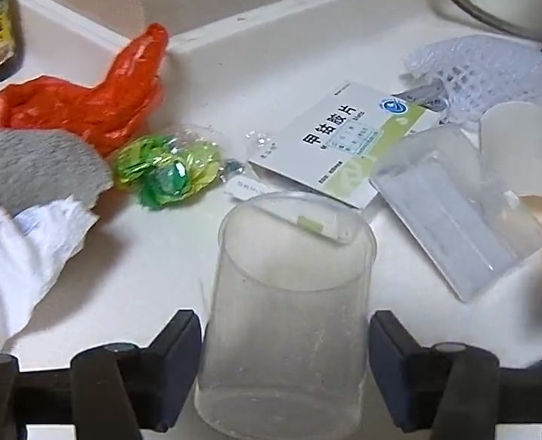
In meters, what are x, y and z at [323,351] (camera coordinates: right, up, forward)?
(0.012, -0.032, 0.133)

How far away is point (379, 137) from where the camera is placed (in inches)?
12.62

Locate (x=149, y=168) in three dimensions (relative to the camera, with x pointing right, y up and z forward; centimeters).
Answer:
(-6.3, 2.6, 28.7)

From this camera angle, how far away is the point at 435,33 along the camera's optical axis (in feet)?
1.68

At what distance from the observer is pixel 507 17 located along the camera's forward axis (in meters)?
0.55

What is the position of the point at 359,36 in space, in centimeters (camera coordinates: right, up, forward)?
(7.6, 15.7, 46.3)

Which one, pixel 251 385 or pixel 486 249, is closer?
pixel 251 385

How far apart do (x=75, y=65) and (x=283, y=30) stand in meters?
0.15

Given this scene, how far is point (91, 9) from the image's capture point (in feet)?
1.16

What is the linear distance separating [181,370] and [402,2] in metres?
0.47

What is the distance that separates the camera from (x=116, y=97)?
29.5cm

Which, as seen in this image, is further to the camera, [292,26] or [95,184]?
[292,26]

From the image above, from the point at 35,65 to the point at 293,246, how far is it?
0.37 metres

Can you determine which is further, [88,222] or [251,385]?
[88,222]

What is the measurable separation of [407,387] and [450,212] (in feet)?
0.64

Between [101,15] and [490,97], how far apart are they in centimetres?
27.3

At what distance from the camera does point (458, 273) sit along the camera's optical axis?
26.8cm

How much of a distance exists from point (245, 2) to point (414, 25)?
225mm

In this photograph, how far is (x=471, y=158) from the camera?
28.5 centimetres

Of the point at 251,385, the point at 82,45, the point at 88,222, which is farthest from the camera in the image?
the point at 82,45

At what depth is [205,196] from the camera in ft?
1.03

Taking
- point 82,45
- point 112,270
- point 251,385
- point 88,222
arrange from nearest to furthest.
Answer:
point 251,385, point 88,222, point 112,270, point 82,45

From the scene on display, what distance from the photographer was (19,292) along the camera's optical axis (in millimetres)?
218
